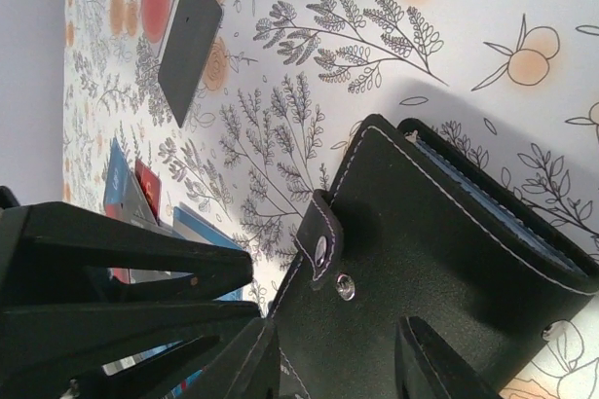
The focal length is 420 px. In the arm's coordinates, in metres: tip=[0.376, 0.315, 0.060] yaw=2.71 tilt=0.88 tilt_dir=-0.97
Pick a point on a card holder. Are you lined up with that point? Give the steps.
Card holder: at (425, 245)
Where the gripper would land if lowered straight down: (422, 309)
Error right in the image ≈ 0.002 m
Error up in the image ≈ 0.017 m
Image right, in the arm's axes = (cos(yaw), sin(yaw)) = (cos(2.71), sin(2.71)) = (-0.908, 0.418)
Image up, in the arm's axes = (-sin(yaw), cos(yaw)) = (-0.418, -0.908)
Move = error right × image right + error up × image up = 0.002 × (-0.908, 0.418) + 0.017 × (-0.418, -0.908) = (-0.009, -0.015) m
Target = tip + move = (0.376, 0.315) + (-0.009, -0.015) = (0.367, 0.300) m
Distance to move = √((-0.009)² + (-0.015)²) = 0.017 m
Lined up (within 0.02 m)? 0.017 < 0.02, so yes
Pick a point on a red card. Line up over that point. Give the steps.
Red card: at (147, 177)
Where the gripper would land if lowered straight down: (422, 309)
Error right in the image ≈ -0.267 m
Error up in the image ≈ 0.037 m
Image right, in the arm's axes = (cos(yaw), sin(yaw)) = (cos(2.71), sin(2.71)) = (-0.908, 0.418)
Image up, in the arm's axes = (-sin(yaw), cos(yaw)) = (-0.418, -0.908)
Move = error right × image right + error up × image up = -0.267 × (-0.908, 0.418) + 0.037 × (-0.418, -0.908) = (0.227, -0.145) m
Target = tip + move = (0.376, 0.315) + (0.227, -0.145) = (0.603, 0.170) m
Distance to move = √(0.227² + (-0.145)²) = 0.269 m
Lined up already (within 0.02 m)? 0.269 ≥ 0.02, so no
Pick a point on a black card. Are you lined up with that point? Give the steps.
Black card: at (196, 21)
Where the gripper would land if lowered straight down: (422, 309)
Error right in the image ≈ -0.168 m
Error up in the image ≈ 0.128 m
Image right, in the arm's axes = (cos(yaw), sin(yaw)) = (cos(2.71), sin(2.71)) = (-0.908, 0.418)
Image up, in the arm's axes = (-sin(yaw), cos(yaw)) = (-0.418, -0.908)
Move = error right × image right + error up × image up = -0.168 × (-0.908, 0.418) + 0.128 × (-0.418, -0.908) = (0.099, -0.186) m
Target = tip + move = (0.376, 0.315) + (0.099, -0.186) = (0.475, 0.129) m
Distance to move = √(0.099² + (-0.186)²) = 0.211 m
Lined up (within 0.02 m)? 0.211 ≥ 0.02, so no
